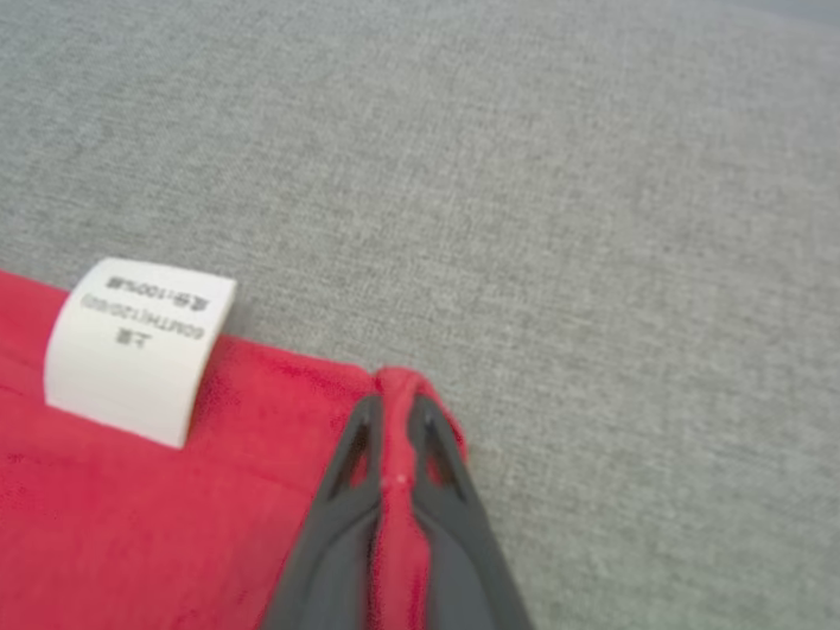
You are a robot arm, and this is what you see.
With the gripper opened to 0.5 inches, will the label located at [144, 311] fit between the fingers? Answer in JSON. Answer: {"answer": false}
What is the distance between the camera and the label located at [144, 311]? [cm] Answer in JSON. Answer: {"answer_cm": 9.9}
